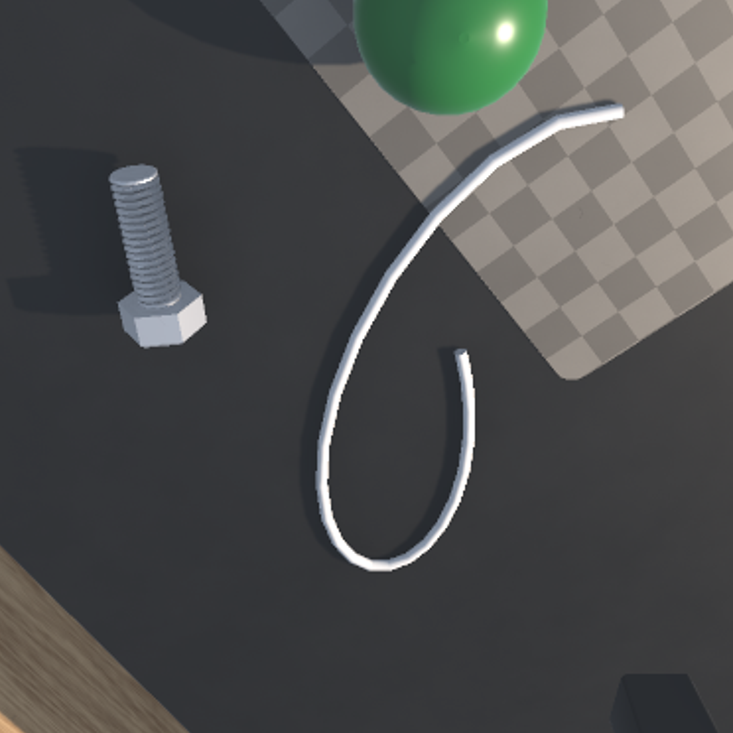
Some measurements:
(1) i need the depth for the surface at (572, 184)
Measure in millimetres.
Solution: Around 418 millimetres.
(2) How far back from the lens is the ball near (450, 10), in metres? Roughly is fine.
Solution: About 0.31 metres from the camera.
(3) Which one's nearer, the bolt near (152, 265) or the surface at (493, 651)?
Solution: That's the bolt near (152, 265).
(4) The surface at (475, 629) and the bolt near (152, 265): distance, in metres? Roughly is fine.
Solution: Looks like 0.29 metres.
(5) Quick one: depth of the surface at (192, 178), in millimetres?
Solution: Somewhere near 405 millimetres.
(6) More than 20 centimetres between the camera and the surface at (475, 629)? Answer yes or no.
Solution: yes
